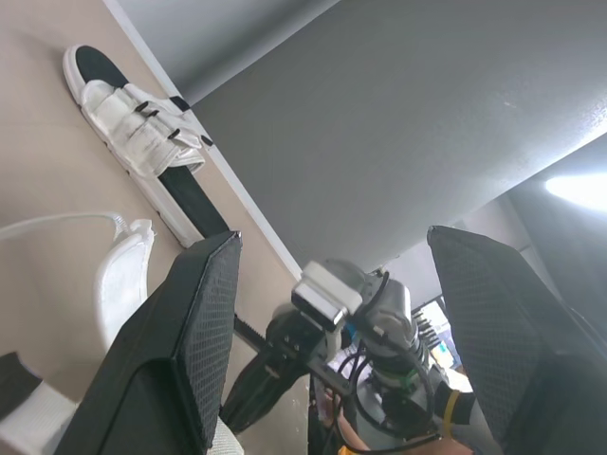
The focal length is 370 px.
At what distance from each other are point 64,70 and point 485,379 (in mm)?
413

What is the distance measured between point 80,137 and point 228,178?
0.34m

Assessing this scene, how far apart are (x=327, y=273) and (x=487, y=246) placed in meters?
0.18

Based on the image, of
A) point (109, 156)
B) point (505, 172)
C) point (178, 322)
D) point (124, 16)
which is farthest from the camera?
point (505, 172)

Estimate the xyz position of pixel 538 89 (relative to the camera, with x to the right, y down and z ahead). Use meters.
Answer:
(0.574, -0.334, 0.909)

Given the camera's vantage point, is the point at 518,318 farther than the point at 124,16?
No

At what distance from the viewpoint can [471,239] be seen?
0.272ft

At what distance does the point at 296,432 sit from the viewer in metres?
0.38

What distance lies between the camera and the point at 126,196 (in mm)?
335

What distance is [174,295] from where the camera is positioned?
0.07 meters

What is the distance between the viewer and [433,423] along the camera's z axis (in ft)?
1.15

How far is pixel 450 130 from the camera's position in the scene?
3.074ft

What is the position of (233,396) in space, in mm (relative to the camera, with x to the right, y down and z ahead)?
(-49, 118, 254)

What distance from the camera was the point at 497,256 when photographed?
0.249 feet

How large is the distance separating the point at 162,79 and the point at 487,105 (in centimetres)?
75.9

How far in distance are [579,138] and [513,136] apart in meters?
0.16

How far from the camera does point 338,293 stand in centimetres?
25.5

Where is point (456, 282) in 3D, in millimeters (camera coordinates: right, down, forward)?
(36, 13, 87)

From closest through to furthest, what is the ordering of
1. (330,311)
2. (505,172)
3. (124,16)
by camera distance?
(330,311), (124,16), (505,172)

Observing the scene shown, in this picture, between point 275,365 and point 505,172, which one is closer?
point 275,365

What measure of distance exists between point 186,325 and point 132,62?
0.62 metres

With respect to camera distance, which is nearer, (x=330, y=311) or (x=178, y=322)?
(x=178, y=322)

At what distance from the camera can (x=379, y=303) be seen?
0.31 meters
